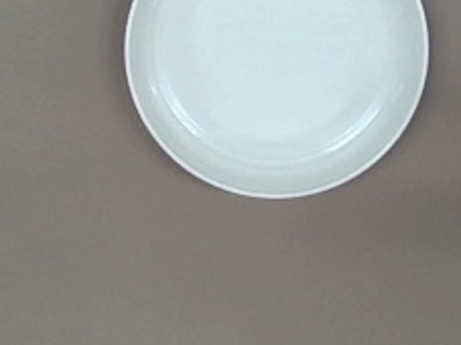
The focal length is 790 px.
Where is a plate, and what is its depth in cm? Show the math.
Position in the image: (277, 31)
Edges: (126, 49), (427, 49)
Apparent size = 427 − 126 = 301 px
Actual size ≈ 19.8 cm
Depth = focal length × actual size ÷ apparent size = 790 × 19.8 ÷ 301 = 52.0 cm
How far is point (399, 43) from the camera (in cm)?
52.5
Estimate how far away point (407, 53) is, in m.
0.52
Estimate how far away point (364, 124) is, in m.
0.54
